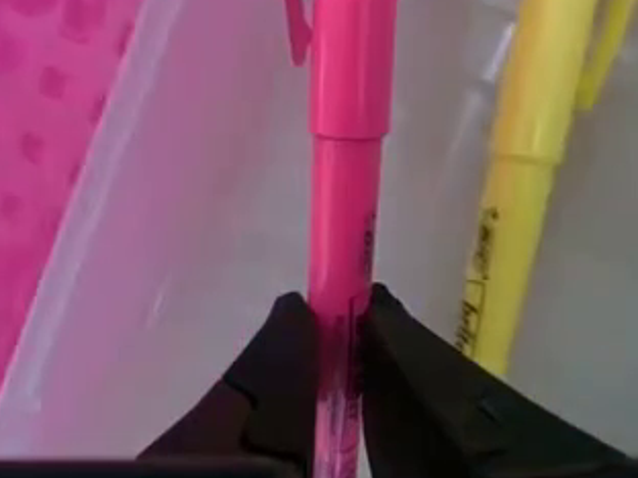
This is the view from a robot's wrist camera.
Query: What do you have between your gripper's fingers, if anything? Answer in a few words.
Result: A pink pen or highlighter
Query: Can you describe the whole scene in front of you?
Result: My dark gripper fingers are around a capped pink marker, above a pale, translucent surface that looks like the inside of a container. A yellow marker of a similar style lies to the right. On the left, past the container's edge, is a bright pink surface with darker spots.
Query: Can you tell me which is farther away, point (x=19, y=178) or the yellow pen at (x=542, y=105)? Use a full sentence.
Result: Ranking point (x=19, y=178) and the yellow pen at (x=542, y=105) by depth, the farther comes out as point (x=19, y=178).
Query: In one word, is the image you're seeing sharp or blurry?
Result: Blurry
